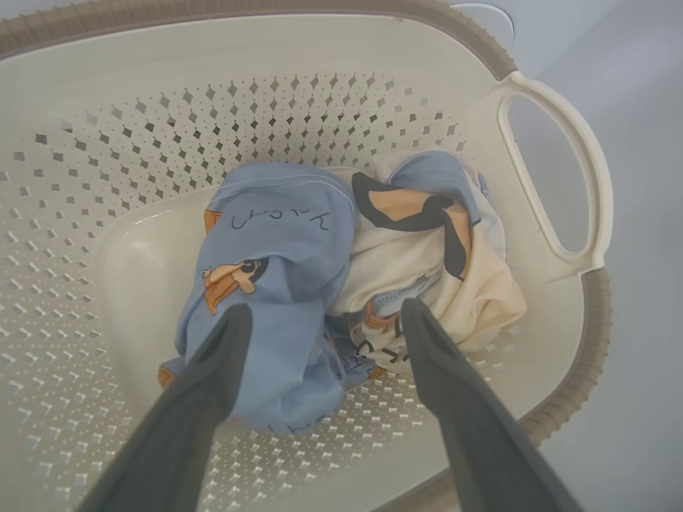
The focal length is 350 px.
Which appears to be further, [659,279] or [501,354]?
[659,279]

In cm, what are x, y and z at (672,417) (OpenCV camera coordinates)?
(31.2, 15.3, 33.0)

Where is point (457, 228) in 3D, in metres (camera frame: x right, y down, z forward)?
(0.065, -0.015, 0.200)

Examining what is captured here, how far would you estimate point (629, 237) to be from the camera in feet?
1.19

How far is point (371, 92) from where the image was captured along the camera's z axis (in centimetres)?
21.3

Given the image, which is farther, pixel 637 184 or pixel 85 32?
pixel 637 184

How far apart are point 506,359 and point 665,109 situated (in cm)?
42.6

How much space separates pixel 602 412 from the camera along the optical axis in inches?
12.44

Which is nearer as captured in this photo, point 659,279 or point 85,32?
point 85,32

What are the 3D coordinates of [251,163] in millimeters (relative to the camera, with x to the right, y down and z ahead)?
(-61, -62, 235)

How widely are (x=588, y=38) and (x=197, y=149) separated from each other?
48.2 cm

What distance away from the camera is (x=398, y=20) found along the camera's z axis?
17.9 centimetres

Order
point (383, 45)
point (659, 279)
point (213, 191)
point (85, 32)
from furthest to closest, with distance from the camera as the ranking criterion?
point (659, 279)
point (213, 191)
point (383, 45)
point (85, 32)

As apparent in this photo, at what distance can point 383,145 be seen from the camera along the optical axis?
25.9cm

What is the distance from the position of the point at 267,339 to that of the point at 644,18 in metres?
0.63

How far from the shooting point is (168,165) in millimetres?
220

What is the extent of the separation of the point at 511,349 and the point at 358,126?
174 mm

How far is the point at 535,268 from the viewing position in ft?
0.71

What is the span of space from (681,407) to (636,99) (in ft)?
1.11

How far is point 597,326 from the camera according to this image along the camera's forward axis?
0.622ft

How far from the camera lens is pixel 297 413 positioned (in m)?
0.19

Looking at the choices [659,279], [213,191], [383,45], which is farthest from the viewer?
[659,279]

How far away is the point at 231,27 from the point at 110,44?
55mm
